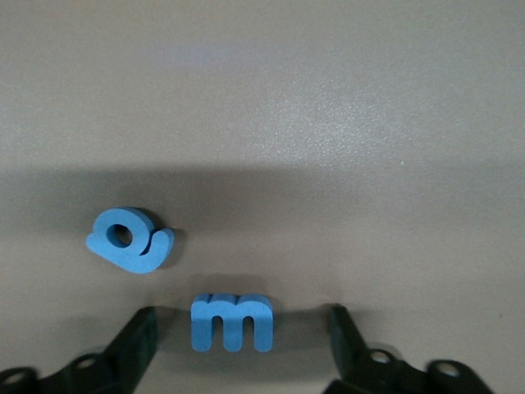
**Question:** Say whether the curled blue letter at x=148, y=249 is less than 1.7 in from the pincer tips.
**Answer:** No.

